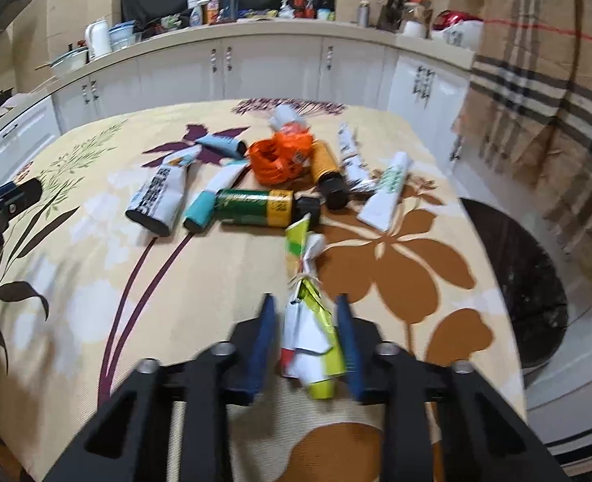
depth reading for the spot at (x=184, y=257) (millimeters): 154
sensor-to-spot at (x=179, y=267) distance (millimeters): 148
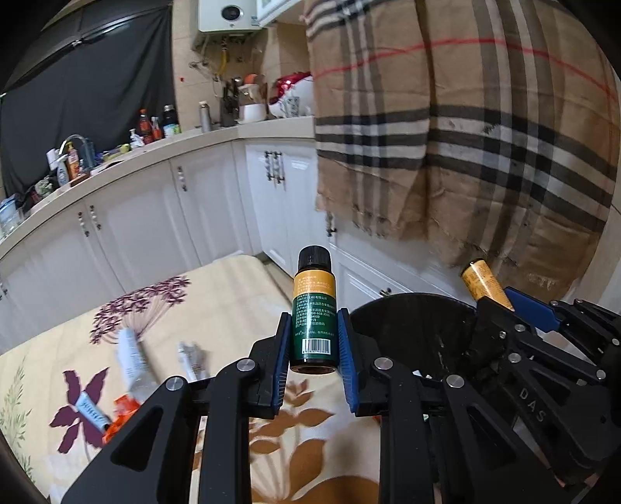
depth reading for the spot at (x=278, y=233) (millimeters): 1047
sensor-to-spot at (x=271, y=149) distance (millimeters): 797
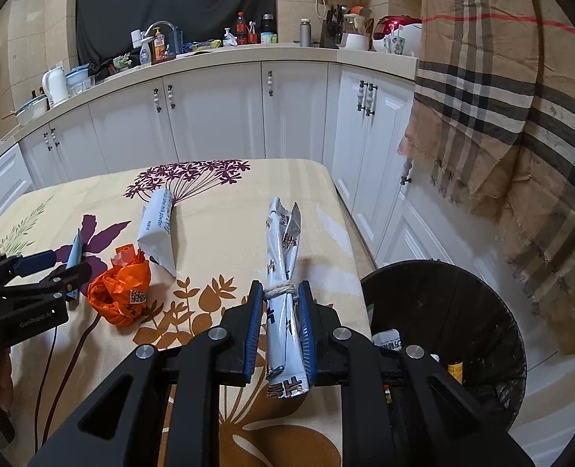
depth reading for the spot at (x=101, y=348) (millimeters): 119
sensor-to-spot at (x=253, y=242) distance (millimeters): 197
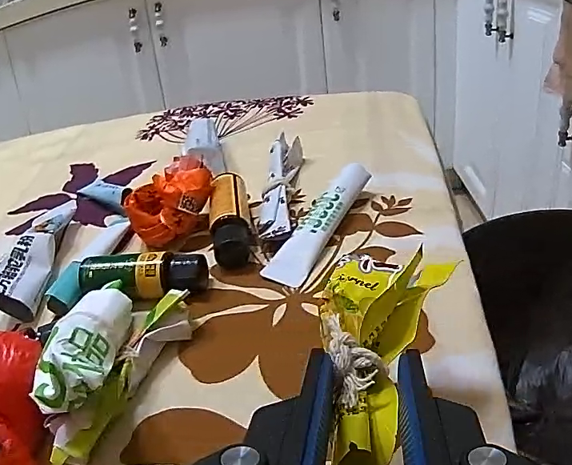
depth reading for the spot at (x=528, y=5) (millimeters): 750
sensor-to-spot at (x=437, y=116) distance (millimeters): 1311
